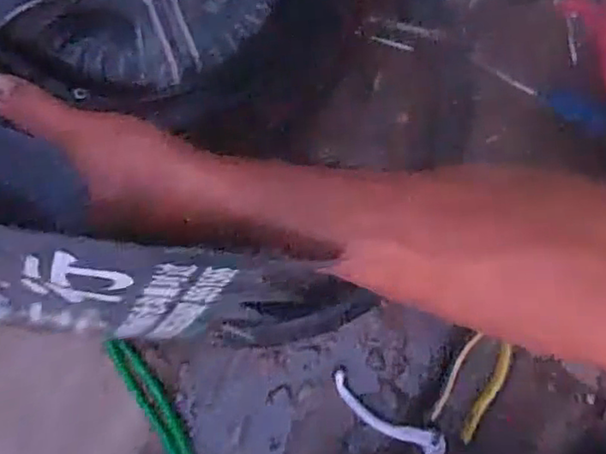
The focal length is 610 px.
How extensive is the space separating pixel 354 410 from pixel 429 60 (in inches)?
13.40

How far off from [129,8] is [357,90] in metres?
0.278

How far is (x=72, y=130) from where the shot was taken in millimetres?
313

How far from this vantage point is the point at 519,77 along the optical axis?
595 mm

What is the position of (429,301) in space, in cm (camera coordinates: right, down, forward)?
(6.2, 3.5, 30.3)

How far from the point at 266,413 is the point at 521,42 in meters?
0.435

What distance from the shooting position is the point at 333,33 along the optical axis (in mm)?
593

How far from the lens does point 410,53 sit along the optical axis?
601mm

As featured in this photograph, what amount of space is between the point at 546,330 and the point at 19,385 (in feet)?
1.642

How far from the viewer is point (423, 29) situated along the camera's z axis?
0.599 m

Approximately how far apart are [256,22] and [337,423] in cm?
37.0

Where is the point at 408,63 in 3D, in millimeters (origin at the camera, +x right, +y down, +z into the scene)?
(107, -166, 601)

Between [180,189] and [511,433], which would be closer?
[180,189]

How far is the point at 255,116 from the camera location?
580mm

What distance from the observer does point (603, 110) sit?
0.577 metres

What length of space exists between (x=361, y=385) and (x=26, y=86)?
0.394 m

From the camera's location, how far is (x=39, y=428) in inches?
23.69

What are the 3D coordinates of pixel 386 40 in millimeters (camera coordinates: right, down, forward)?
(84, -189, 599)

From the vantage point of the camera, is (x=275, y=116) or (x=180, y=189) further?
(x=275, y=116)

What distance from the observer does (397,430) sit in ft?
1.882
